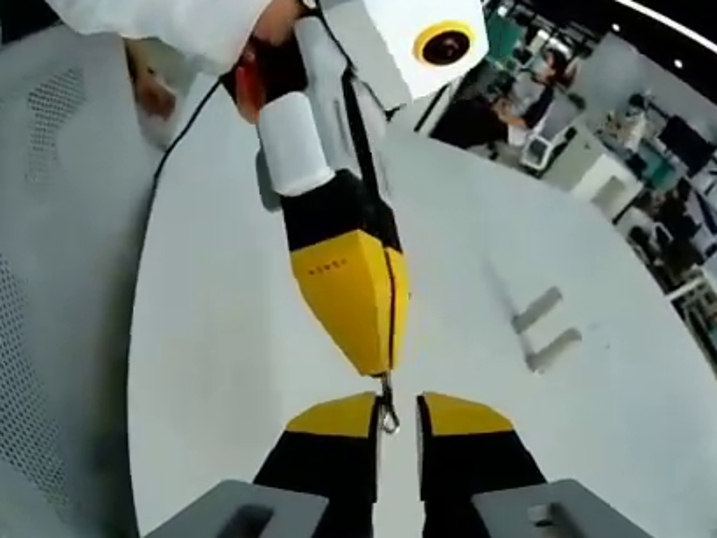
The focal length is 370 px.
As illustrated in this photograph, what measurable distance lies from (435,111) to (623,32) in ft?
15.220

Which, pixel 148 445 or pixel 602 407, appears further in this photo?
pixel 602 407

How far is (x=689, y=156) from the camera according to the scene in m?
2.505

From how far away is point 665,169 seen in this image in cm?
276.1

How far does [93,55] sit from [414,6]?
9.50 inches

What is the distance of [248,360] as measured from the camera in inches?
9.79

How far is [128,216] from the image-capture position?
0.275 metres

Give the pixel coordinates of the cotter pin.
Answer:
(388,416)

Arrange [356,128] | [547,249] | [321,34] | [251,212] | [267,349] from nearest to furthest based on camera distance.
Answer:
[321,34]
[356,128]
[267,349]
[251,212]
[547,249]

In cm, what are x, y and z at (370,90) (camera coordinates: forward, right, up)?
(16.9, 0.5, 8.7)

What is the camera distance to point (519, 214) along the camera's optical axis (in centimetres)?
63.8

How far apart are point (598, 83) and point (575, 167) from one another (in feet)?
9.503

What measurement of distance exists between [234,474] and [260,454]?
0.87 inches

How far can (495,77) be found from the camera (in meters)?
2.145

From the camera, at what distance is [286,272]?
31.8 cm

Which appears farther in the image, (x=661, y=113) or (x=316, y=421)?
(x=661, y=113)

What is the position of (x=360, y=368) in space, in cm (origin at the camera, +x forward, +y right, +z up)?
(12.1, 0.0, -3.3)

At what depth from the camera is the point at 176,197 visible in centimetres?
31.5
